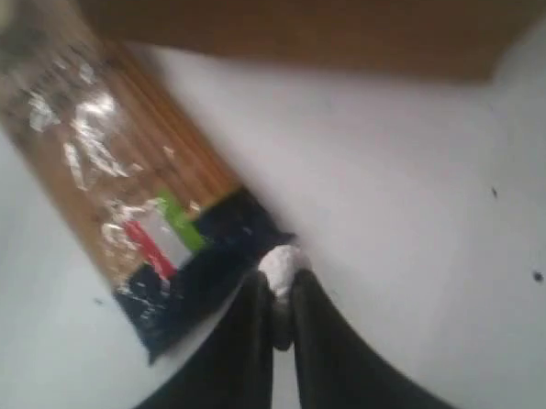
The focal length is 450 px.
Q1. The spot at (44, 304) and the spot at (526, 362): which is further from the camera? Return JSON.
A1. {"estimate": "spot at (44, 304)"}

